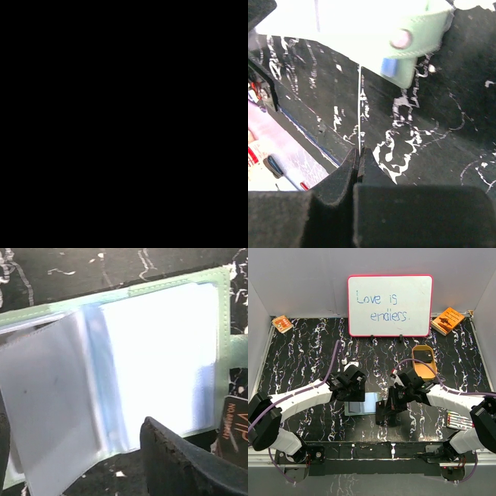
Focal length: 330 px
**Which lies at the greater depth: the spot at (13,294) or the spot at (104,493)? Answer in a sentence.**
Of the spot at (13,294) and the spot at (104,493), the camera is farther from the spot at (104,493).

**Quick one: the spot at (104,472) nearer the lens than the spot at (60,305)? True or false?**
false

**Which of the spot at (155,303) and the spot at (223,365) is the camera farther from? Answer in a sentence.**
Between the spot at (155,303) and the spot at (223,365), the more distant from the lens is the spot at (223,365).

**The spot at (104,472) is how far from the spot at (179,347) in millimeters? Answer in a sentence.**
From the spot at (179,347) to the spot at (104,472) it is 97 mm.

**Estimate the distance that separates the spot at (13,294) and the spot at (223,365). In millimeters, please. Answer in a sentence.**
In the real scene, the spot at (13,294) and the spot at (223,365) are separated by 132 mm, point to point.

